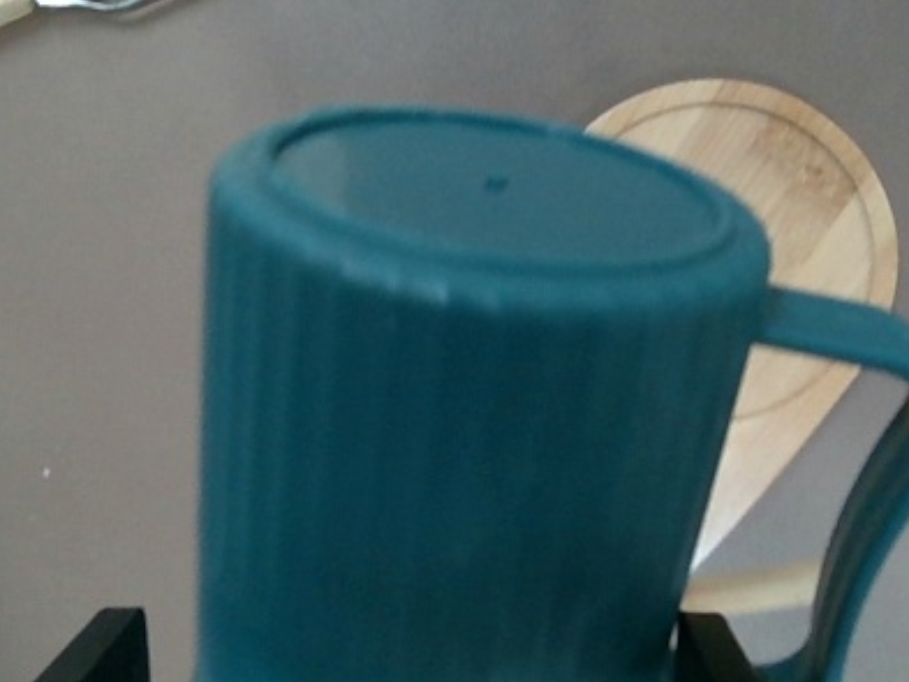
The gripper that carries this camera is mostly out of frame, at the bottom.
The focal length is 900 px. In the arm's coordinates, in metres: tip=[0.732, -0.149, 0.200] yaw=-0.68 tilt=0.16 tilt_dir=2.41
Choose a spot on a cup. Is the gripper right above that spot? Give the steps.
Cup: pixel (489, 322)
Going straight down, the gripper lands at: (411, 665)
Offset right in the picture ≈ 0.023 m
Offset up in the picture ≈ 0.067 m
Picture right, in the arm's axes = (cos(yaw), sin(yaw)) = (cos(-0.68), sin(-0.68)) = (0.778, -0.629)
Picture up, in the arm's axes = (-sin(yaw), cos(yaw)) = (0.629, 0.778)
Move = offset right · picture right + offset up · picture up = 0.023 · (0.778, -0.629) + 0.067 · (0.629, 0.778) = (0.060, 0.038) m
New position = tip + move = (0.732, -0.149) + (0.060, 0.038) = (0.792, -0.111) m
Distance to move = √(0.060² + 0.038²) = 0.071 m
Lined up (within 0.02 m)? 0.071 ≥ 0.02, so no
